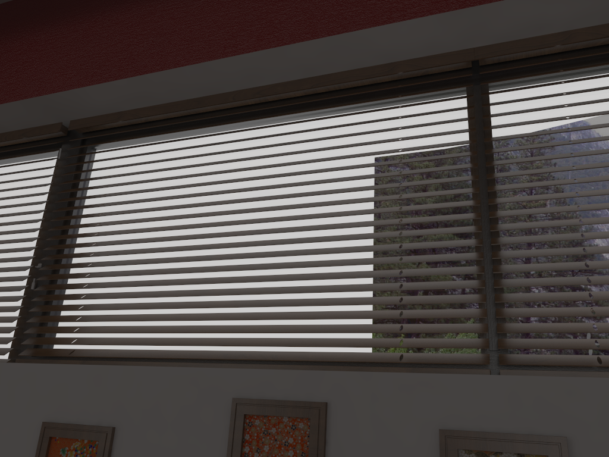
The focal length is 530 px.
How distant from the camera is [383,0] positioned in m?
1.42

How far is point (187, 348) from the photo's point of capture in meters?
1.54

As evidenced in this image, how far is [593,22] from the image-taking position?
134 cm

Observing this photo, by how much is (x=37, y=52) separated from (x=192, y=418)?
59.1 inches

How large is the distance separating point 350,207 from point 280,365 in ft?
1.59

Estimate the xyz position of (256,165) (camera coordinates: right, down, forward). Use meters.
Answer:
(-0.15, -0.20, 1.68)

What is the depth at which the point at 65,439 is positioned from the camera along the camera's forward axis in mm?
1184

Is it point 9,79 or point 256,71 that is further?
point 9,79

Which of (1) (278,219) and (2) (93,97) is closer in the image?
(1) (278,219)

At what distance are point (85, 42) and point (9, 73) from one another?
339 mm

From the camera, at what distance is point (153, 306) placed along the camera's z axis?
1.56 metres

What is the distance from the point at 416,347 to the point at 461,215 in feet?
1.15

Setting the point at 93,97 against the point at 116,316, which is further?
the point at 93,97

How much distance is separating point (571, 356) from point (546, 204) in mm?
384

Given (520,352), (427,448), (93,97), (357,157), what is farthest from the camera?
(93,97)

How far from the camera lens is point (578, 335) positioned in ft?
3.93

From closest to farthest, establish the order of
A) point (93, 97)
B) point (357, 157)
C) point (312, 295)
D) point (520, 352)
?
point (520, 352) → point (312, 295) → point (357, 157) → point (93, 97)

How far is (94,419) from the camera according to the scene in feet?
3.86

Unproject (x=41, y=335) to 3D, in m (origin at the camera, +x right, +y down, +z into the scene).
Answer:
(-0.86, 0.35, 1.73)

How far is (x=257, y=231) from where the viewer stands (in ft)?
5.01

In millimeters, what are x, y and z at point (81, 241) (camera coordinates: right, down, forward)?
(-776, 47, 1837)

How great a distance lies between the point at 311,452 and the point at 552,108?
1.01 metres

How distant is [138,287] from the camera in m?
1.68
